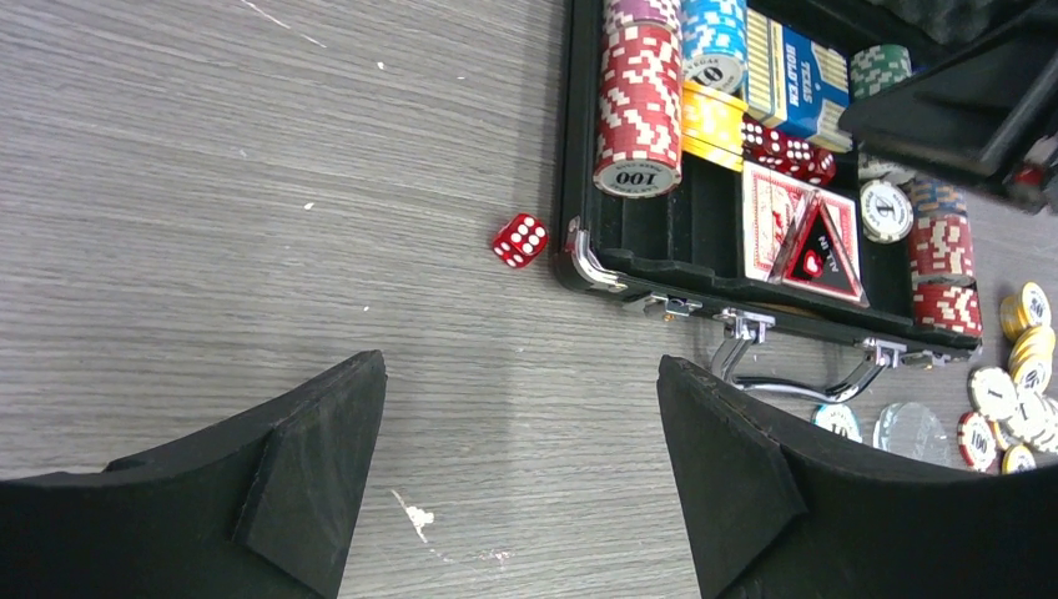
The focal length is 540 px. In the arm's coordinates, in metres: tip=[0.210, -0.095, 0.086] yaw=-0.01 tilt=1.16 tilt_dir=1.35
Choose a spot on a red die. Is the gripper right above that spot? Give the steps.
Red die: at (520, 240)
Spot straight below the gripper: (435, 388)
Error right in the picture ≈ 0.028 m
Error up in the picture ≈ 0.061 m
Picture right, in the arm's axes = (cos(yaw), sin(yaw)) = (cos(-0.01), sin(-0.01)) = (1.000, -0.010)
Picture up, in the arm's axes = (-sin(yaw), cos(yaw)) = (0.010, 1.000)
Move = error right · picture right + error up · picture up = 0.028 · (1.000, -0.010) + 0.061 · (0.010, 1.000) = (0.029, 0.061) m
New position = tip + move = (0.210, -0.095) + (0.029, 0.061) = (0.239, -0.034) m
Distance to move = √(0.029² + 0.061²) = 0.068 m
Lined up (within 0.02 m)? 0.068 ≥ 0.02, so no
